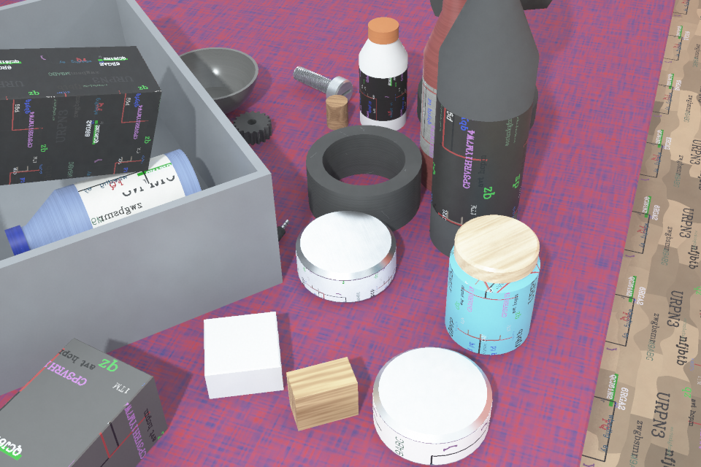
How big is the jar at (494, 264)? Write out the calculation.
True size ≈ 10.9 cm
Edges: (487, 354), (498, 215)
Size in pixels = √((498 − 487)² + (354 − 215)²) = 139 px
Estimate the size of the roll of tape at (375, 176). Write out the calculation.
True size ≈ 10.5 cm
Edges: (306, 165), (420, 184)
Size in pixels = √((420 − 306)² + (184 − 165)²) = 116 px
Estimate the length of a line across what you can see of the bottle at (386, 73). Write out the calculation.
True size ≈ 4.7 cm
Edges: (359, 73), (407, 74)
Size in pixels = √((407 − 359)² + (74 − 73)²) = 48 px
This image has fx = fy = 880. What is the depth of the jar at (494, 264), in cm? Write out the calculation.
Depth = focal length × true size / size in pixels = 880 × 10.9 / 139 = 69.0 cm
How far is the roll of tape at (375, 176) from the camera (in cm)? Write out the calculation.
Depth = focal length × true size / size in pixels = 880 × 10.5 / 116 = 79.7 cm
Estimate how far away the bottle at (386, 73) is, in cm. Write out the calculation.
Depth = focal length × true size / size in pixels = 880 × 4.7 / 48 = 86.2 cm
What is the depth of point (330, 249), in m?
0.736
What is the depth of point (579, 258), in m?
0.772
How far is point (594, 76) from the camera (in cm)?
98.4
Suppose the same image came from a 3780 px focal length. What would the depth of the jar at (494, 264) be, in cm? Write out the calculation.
Depth = focal length × true size / size in pixels = 3780 × 10.9 / 139 = 296.4 cm
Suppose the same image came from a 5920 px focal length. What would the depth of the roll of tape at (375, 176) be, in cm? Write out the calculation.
Depth = focal length × true size / size in pixels = 5920 × 10.5 / 116 = 535.9 cm
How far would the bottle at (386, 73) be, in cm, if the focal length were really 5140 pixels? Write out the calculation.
Depth = focal length × true size / size in pixels = 5140 × 4.7 / 48 = 503.3 cm
